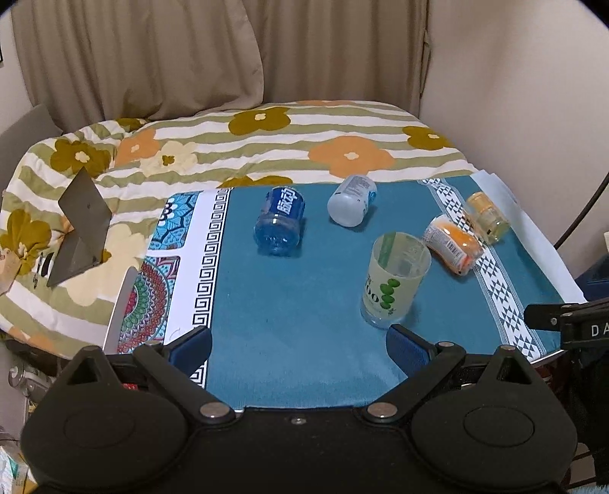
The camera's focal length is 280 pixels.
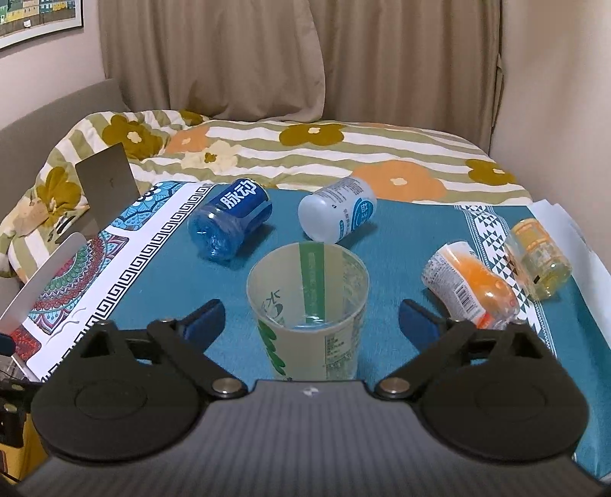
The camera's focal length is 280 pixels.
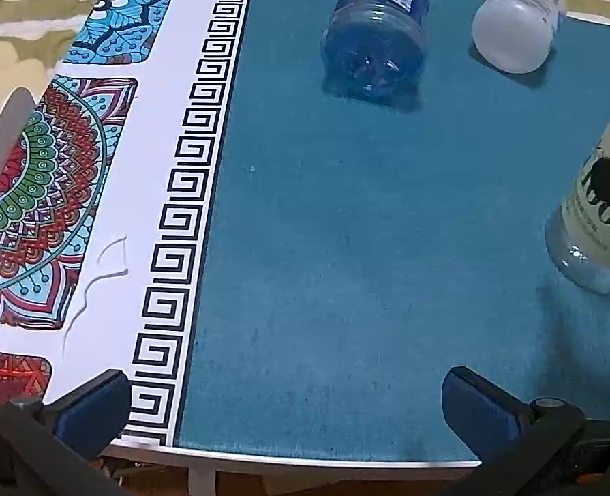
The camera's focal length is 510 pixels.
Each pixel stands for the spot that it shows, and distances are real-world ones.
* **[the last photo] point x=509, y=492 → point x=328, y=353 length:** 0.17 m.
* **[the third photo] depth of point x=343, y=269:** 0.25 m.
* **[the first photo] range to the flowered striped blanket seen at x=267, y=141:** 0.98 m.
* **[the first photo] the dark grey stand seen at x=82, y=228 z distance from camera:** 0.58 m.
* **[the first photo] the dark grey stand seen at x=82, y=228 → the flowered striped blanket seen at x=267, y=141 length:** 0.70 m.
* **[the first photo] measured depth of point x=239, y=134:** 1.04 m.
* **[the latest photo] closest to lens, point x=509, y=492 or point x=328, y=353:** Point x=509, y=492.
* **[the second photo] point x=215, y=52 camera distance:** 1.24 m.
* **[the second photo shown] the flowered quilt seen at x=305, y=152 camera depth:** 0.98 m.
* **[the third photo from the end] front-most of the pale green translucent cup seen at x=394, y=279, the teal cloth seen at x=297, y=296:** The pale green translucent cup.
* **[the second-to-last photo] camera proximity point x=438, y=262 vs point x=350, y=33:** Point x=438, y=262.
